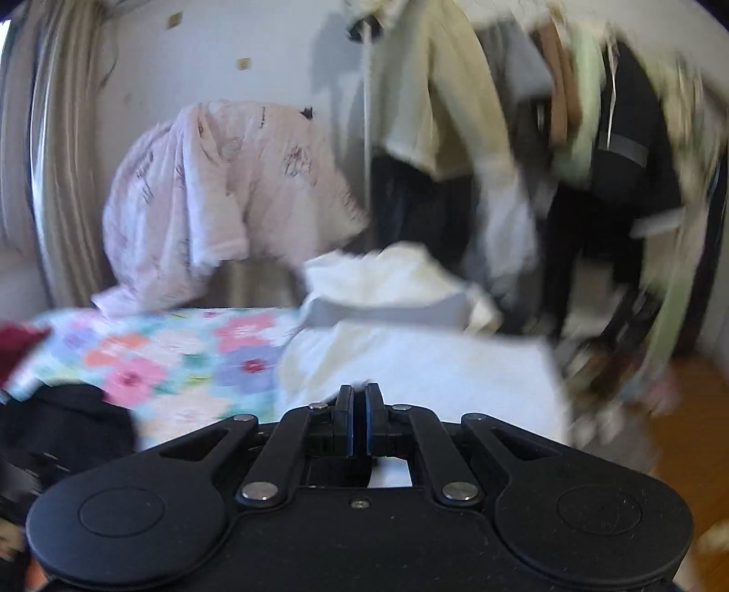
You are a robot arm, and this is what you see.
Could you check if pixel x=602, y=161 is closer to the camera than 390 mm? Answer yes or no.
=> No
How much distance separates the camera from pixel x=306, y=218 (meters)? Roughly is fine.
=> About 0.91 m
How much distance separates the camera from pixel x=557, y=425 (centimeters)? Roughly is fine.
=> About 21 cm
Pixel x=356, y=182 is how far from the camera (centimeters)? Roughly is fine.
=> About 107 cm
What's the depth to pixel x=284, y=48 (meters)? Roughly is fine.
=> About 1.01 m
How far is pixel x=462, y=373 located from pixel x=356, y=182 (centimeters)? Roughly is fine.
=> About 94 cm
